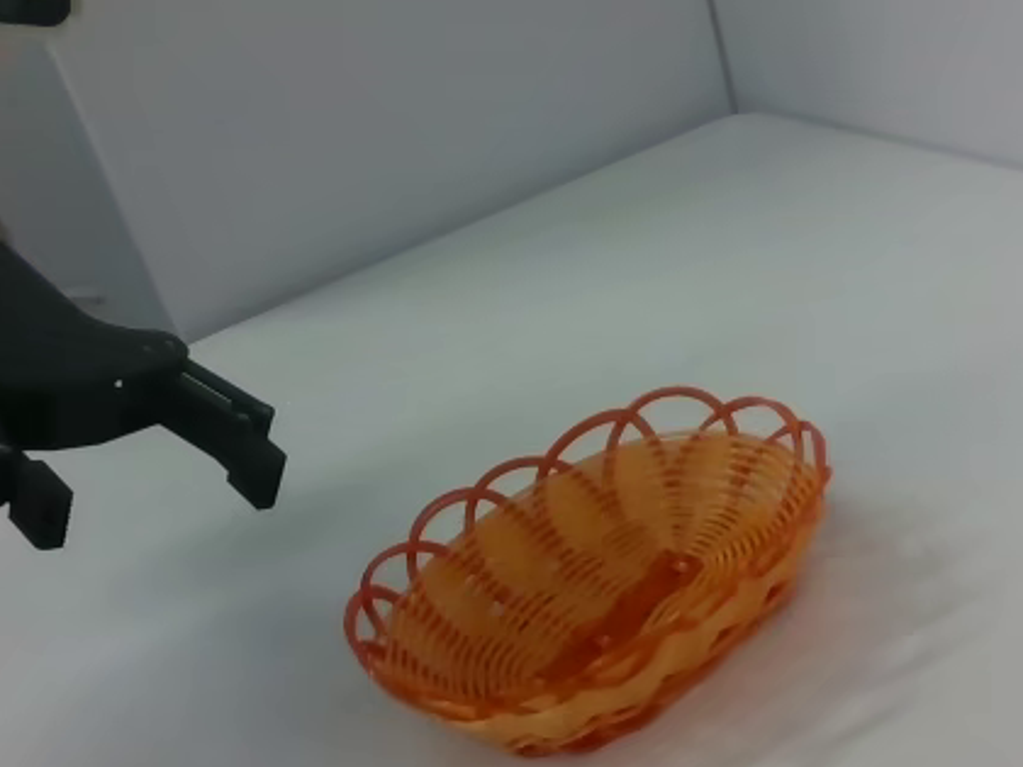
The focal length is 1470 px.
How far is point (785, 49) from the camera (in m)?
0.892
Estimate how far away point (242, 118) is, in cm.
88.0
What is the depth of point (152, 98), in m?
0.861
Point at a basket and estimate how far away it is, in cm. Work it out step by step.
Location: (605, 590)
Endpoints: (388, 693), (824, 460)
Apparent span = sqrt((824 - 388)^2 + (693 - 460)^2) = 494 px
Real span ≈ 16.1 cm
Depth = focal length * real span / apparent span = 1470 * 16.1 / 494 = 47.9 cm
